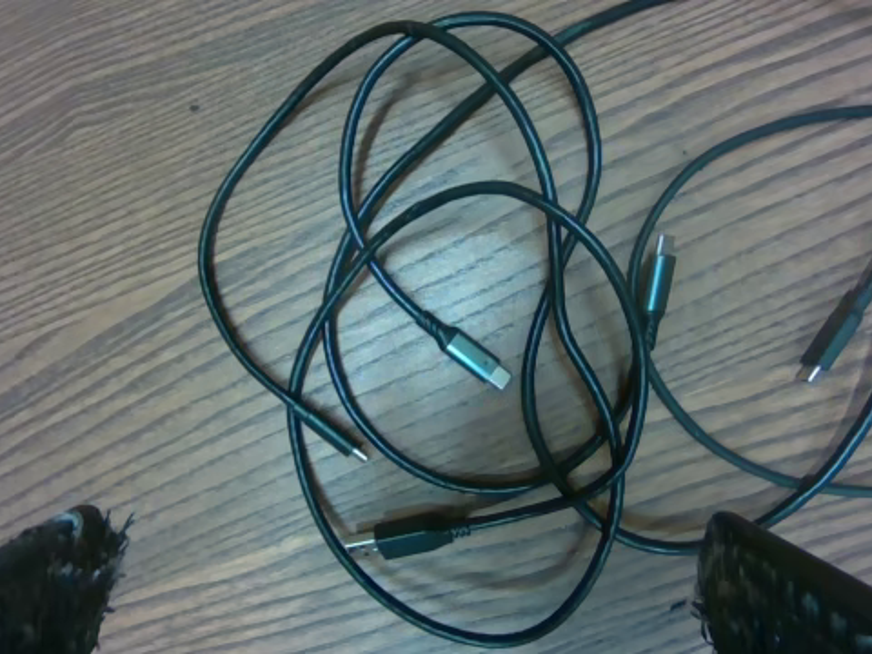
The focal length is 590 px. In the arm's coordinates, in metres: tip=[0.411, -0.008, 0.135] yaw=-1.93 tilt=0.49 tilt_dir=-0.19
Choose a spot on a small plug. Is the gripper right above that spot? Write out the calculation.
Small plug: pixel (843, 320)
Going straight down, the gripper lands at: (449, 428)
Offset right in the picture ~ 0.147 m
Offset up in the picture ~ 0.043 m
Picture right, in the arm's axes = (cos(yaw), sin(yaw)) = (cos(-1.93), sin(-1.93)) = (-0.352, -0.936)
Picture up, in the arm's axes = (-sin(yaw), cos(yaw)) = (0.936, -0.352)
Move = offset right * picture right + offset up * picture up = 0.147 * (-0.352, -0.936) + 0.043 * (0.936, -0.352) = (-0.011, -0.153) m
Target = tip + move = (0.411, -0.008) + (-0.011, -0.153) = (0.400, -0.161) m
Distance to move = sqrt((-0.011)**2 + (-0.153)**2) = 0.153 m
Lined up (within 0.02 m)? 0.153 >= 0.02, so no
